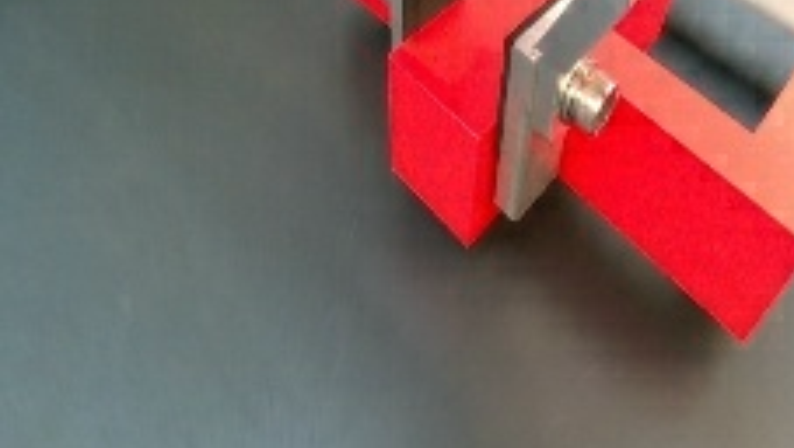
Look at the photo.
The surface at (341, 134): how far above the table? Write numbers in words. Zero millimetres.
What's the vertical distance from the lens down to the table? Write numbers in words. One hundred twenty-six millimetres.
